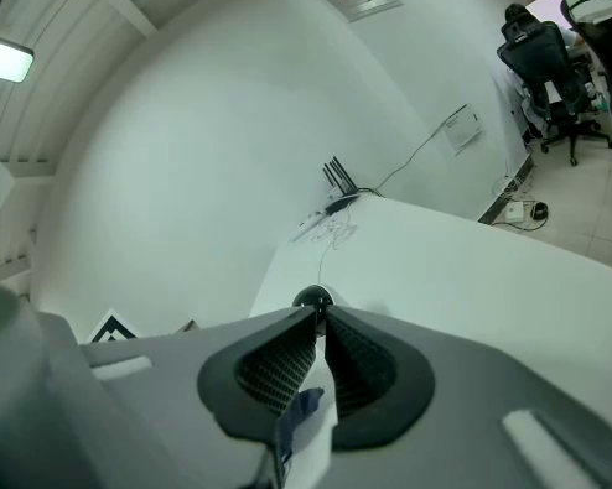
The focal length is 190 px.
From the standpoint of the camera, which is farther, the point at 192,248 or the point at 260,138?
the point at 192,248

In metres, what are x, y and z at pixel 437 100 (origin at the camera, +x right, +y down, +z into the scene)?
(0.739, -0.793, 0.712)

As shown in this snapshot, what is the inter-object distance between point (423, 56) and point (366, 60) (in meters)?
0.363

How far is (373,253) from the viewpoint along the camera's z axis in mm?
395

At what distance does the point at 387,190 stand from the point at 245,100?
98.9cm

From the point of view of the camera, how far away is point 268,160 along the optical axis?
1030 mm

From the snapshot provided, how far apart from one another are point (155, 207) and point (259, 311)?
1.138m

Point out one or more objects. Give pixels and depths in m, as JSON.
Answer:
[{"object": "router", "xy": [340, 197], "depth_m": 0.827}]

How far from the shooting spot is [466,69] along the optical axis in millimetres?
620

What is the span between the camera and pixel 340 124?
3.086 ft

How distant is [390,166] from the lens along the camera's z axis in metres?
0.919

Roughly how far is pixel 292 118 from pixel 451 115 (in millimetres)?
949

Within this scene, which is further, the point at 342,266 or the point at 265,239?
the point at 265,239

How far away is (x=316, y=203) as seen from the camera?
3.631 ft

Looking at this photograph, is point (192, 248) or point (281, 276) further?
point (192, 248)

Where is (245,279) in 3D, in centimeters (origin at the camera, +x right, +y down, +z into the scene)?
(-40.3, 23.7, 125.2)

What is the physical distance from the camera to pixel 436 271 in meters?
0.235

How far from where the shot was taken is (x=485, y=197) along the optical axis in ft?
2.884
